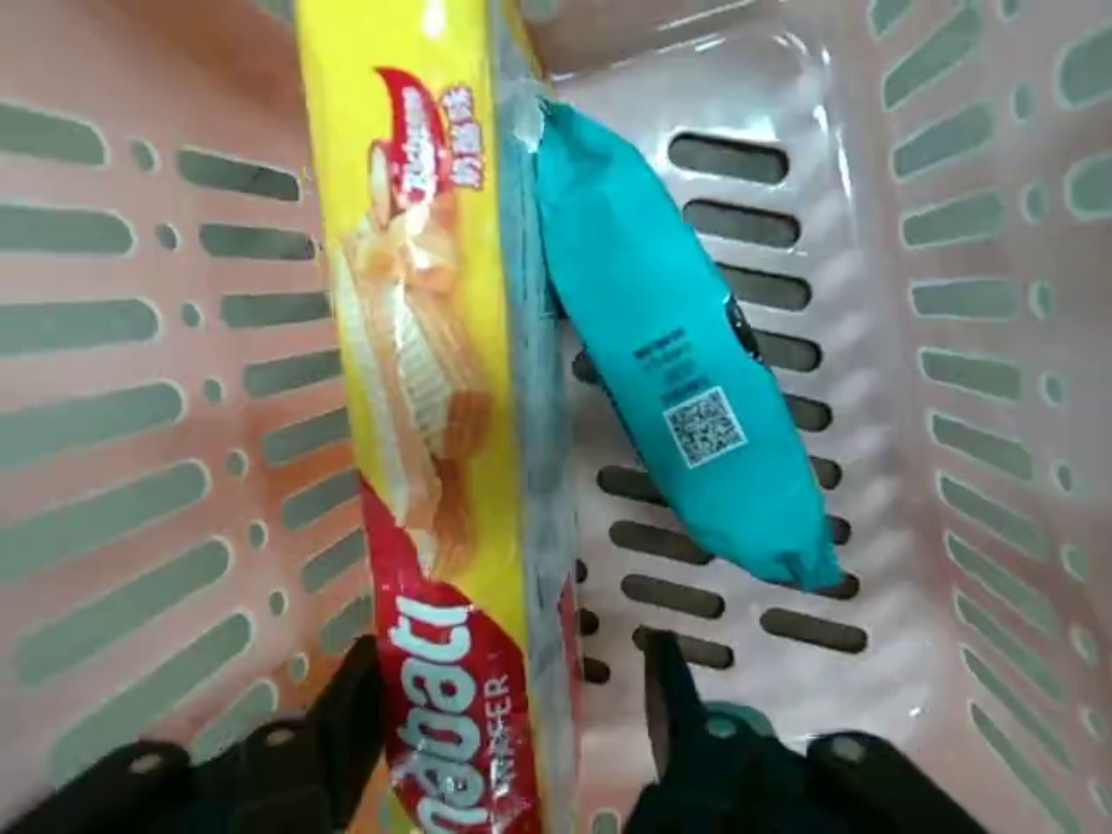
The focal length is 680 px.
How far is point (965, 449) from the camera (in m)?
0.161
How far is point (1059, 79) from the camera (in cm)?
10.6
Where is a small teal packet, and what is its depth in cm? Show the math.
Position in the image: (687, 391)
Edge pixels: (543, 100), (790, 584)
Span in the image = √((790 − 543)² + (584 − 100)²) = 543 px
Physical span ≈ 12.4 cm
Depth = focal length × physical span ÷ span in the image = 680 × 12.4 ÷ 543 = 15.5 cm
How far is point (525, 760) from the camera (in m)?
0.130
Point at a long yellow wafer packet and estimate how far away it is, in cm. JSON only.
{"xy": [435, 435], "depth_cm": 11.4}
